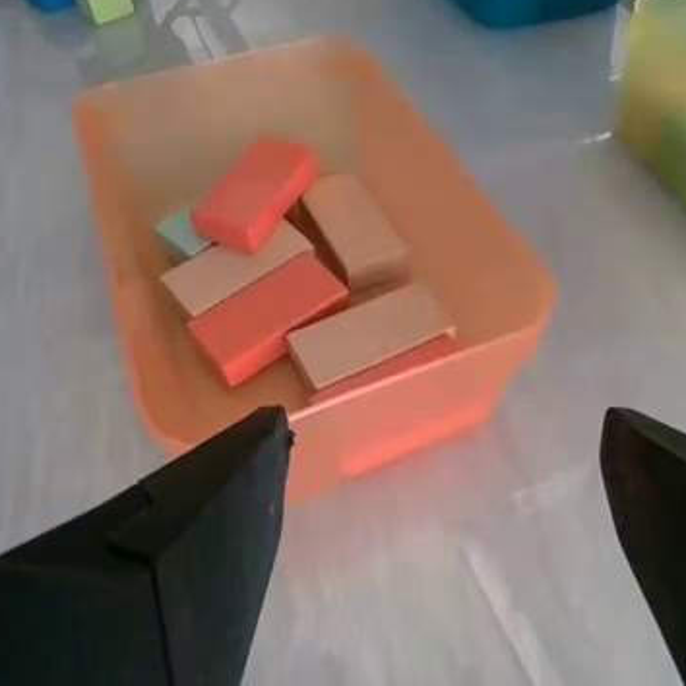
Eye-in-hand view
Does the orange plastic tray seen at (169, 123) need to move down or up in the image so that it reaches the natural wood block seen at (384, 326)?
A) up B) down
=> B
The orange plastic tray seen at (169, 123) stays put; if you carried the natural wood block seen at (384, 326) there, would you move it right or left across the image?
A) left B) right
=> A
